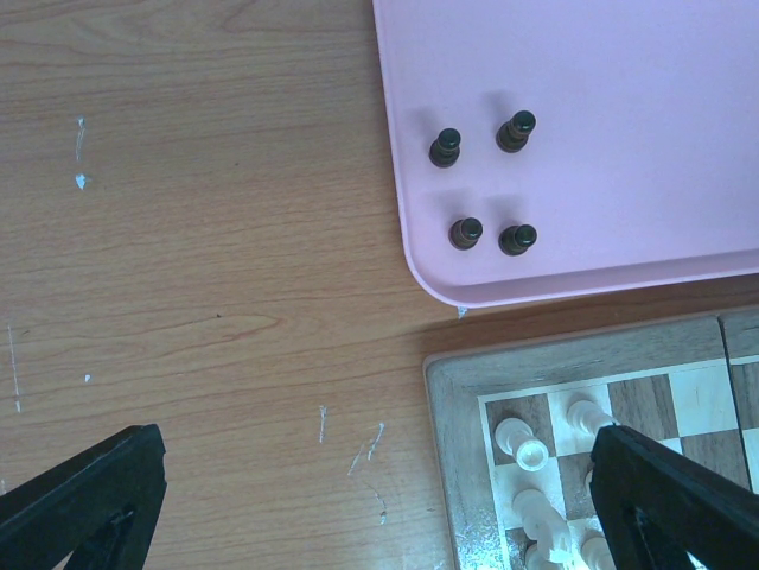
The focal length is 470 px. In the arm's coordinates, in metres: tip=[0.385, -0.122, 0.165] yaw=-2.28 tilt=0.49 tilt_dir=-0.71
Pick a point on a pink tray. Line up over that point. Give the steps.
Pink tray: at (633, 178)
Where the gripper would land: (378, 369)
Offset right in the image ≈ 0.136 m
Offset up in the image ≈ 0.101 m
Image right, in the arm's axes = (cos(yaw), sin(yaw)) = (cos(-2.28), sin(-2.28)) = (-0.651, -0.759)
Image up, in the arm's axes = (-sin(yaw), cos(yaw)) = (0.759, -0.651)
Move = offset right × image right + offset up × image up = 0.136 × (-0.651, -0.759) + 0.101 × (0.759, -0.651) = (-0.012, -0.169) m
Goal = tip + move = (0.385, -0.122) + (-0.012, -0.169) = (0.373, -0.291) m
Length of the move = √((-0.012)² + (-0.169)²) = 0.169 m
Lined up before the move (within 0.02 m)? 0.169 ≥ 0.02, so no
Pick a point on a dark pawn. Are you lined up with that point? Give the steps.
Dark pawn: at (512, 137)
Where the gripper would land: (378, 369)
Offset right in the image ≈ 0.067 m
Offset up in the image ≈ 0.118 m
Image right, in the arm's axes = (cos(yaw), sin(yaw)) = (cos(-2.28), sin(-2.28)) = (-0.651, -0.759)
Image up, in the arm's axes = (-sin(yaw), cos(yaw)) = (0.759, -0.651)
Move = offset right × image right + offset up × image up = 0.067 × (-0.651, -0.759) + 0.118 × (0.759, -0.651) = (0.046, -0.128) m
Goal = tip + move = (0.385, -0.122) + (0.046, -0.128) = (0.431, -0.250) m
Length of the move = √(0.046² + (-0.128)²) = 0.136 m
Lined up (within 0.02 m)? 0.136 ≥ 0.02, so no
